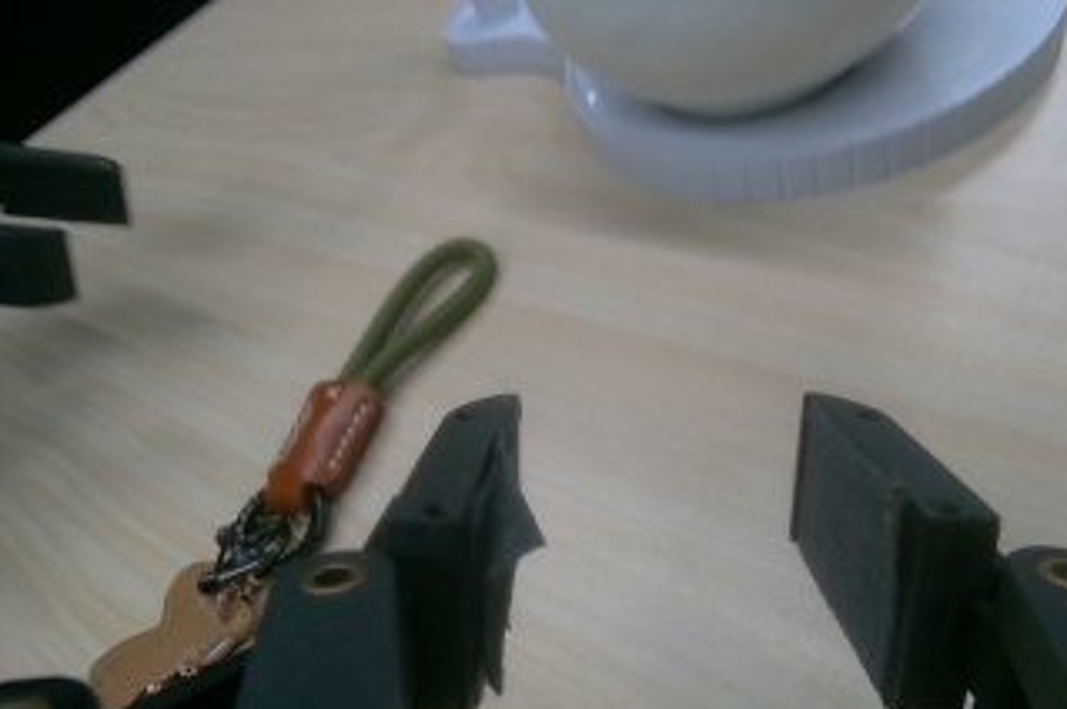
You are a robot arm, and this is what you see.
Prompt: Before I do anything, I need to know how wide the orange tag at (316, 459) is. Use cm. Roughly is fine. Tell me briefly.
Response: To grasp the orange tag at (316, 459), the gripper must open about 2 centimeters.

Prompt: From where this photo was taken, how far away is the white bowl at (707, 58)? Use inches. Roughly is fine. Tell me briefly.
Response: The range from the camera to the white bowl at (707, 58) is 7 inches.

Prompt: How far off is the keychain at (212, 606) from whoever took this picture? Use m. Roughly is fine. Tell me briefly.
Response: From where the picture was taken, the keychain at (212, 606) is about 0.19 meters away.

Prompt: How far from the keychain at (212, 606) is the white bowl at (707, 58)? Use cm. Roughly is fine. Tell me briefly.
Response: As the crow flies, the white bowl at (707, 58) to the keychain at (212, 606) is 19 centimeters.

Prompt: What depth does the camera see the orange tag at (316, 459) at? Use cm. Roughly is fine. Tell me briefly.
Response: In this image, the depth of the orange tag at (316, 459) is roughly 20 centimeters.

